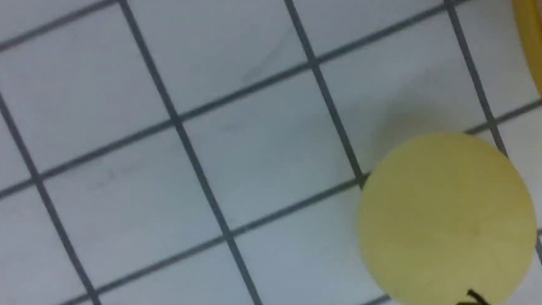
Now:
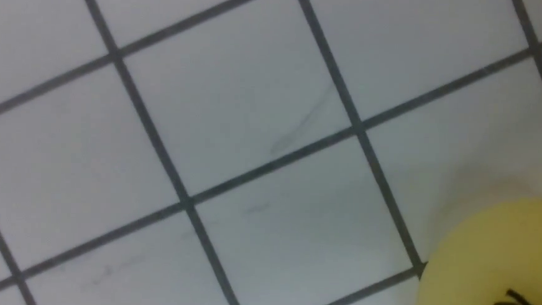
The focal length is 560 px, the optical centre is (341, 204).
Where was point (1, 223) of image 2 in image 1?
[22, 134]
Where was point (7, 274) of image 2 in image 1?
[28, 176]
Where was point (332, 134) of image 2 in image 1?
[292, 67]
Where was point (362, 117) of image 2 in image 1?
[316, 54]
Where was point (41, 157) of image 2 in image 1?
[57, 80]
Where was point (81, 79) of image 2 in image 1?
[91, 18]
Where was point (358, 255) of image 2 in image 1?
[312, 166]
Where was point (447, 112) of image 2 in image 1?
[383, 54]
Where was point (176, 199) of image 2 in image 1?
[167, 116]
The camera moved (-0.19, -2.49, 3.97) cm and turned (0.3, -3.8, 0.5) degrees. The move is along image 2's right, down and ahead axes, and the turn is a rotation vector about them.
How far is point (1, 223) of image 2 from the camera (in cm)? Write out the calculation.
Match in image 1: (22, 134)
Lens distortion: small
Without the rotation = (22, 134) rotated by (-0.3, 3.8, -0.5) degrees = (69, 142)
Parallax in y = 142 − 223 = -81 px
Pixels from centre = 142 − 204 = -62 px
Depth = (focal length × move down − pixels from centre × move ahead) ÷ parallax = (560 × (-2.49) − (-62) × 3.97) ÷ (-81) = (-1394.4 − (-246.14)) ÷ (-81) = -1148.26 ÷ (-81) = 14.2 cm
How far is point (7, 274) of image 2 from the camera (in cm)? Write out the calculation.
Match in image 1: (28, 176)
Lens distortion: small
Without the rotation = (28, 176) rotated by (-0.3, 3.8, -0.5) degrees = (75, 182)
Parallax in y = 182 − 274 = -92 px
Pixels from centre = 182 − 204 = -22 px
Depth = (focal length × move down − pixels from centre × move ahead) ÷ parallax = (560 × (-2.49) − (-22) × 3.97) ÷ (-92) = (-1394.4 − (-87.34)) ÷ (-92) = -1307.06 ÷ (-92) = 14.2 cm
